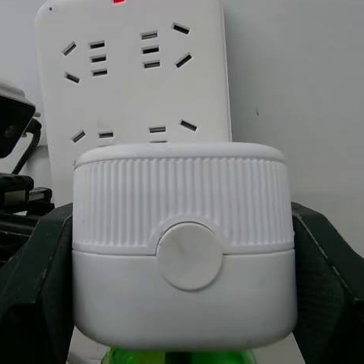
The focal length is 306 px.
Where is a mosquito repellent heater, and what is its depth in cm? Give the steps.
Pixel: (179, 240)
Endpoints: (73, 248), (293, 245)
Span in pixels = √((293 - 73)² + (248 - 245)²) = 220 px
Actual span ≈ 5.2 cm
Depth = focal length × actual span / span in pixels = 306 × 5.2 / 220 = 7.2 cm
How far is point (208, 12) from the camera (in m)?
0.123
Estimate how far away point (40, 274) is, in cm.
6.3
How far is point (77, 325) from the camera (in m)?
0.073
